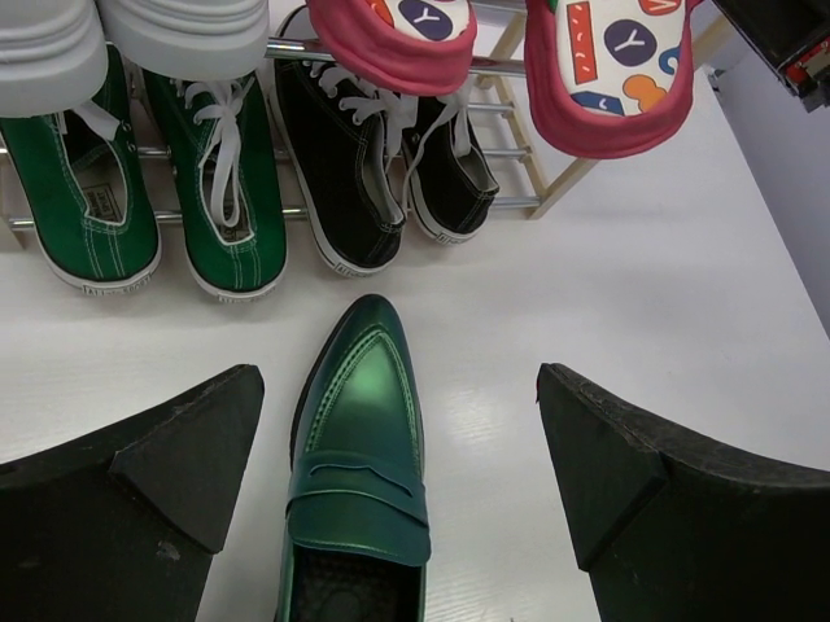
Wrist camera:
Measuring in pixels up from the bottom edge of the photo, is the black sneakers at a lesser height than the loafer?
no
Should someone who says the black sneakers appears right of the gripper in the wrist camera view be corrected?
yes
